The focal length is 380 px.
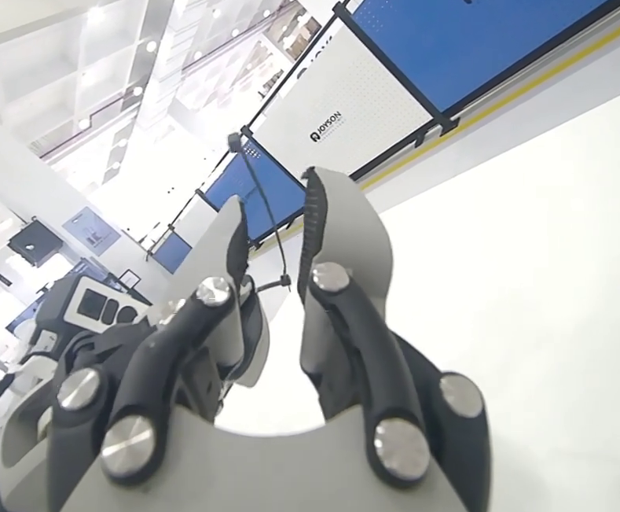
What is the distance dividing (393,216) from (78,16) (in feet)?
25.140

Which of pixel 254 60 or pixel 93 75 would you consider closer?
pixel 93 75

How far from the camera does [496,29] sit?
1.905 meters

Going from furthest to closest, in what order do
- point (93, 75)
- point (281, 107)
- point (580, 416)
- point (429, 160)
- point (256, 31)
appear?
point (256, 31) > point (93, 75) > point (281, 107) > point (429, 160) > point (580, 416)

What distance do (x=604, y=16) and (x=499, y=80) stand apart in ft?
1.655

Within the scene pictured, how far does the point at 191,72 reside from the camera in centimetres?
700.0

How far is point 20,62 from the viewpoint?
5264mm

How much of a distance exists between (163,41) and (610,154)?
27.815ft

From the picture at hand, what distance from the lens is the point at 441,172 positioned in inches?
81.48

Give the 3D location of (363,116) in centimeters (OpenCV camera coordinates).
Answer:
(41.1, -106.0, 255.7)

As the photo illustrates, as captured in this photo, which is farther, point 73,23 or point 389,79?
point 73,23

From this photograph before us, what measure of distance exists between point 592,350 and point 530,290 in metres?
0.067

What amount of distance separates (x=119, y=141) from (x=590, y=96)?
824.2cm

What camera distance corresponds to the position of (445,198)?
19.17 inches

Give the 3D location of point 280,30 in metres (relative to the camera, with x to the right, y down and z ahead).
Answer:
(-0.624, -5.177, 7.357)

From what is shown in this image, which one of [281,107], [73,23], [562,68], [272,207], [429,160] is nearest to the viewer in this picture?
[562,68]

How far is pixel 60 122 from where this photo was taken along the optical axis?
6.691 metres

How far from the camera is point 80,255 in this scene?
5278 mm

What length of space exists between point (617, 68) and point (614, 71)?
0.013 metres

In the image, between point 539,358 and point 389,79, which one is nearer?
point 539,358

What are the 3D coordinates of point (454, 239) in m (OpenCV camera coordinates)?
(0.165, -0.024, 0.420)

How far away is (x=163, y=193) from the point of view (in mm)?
6955

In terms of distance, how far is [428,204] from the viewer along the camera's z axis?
51.5 cm
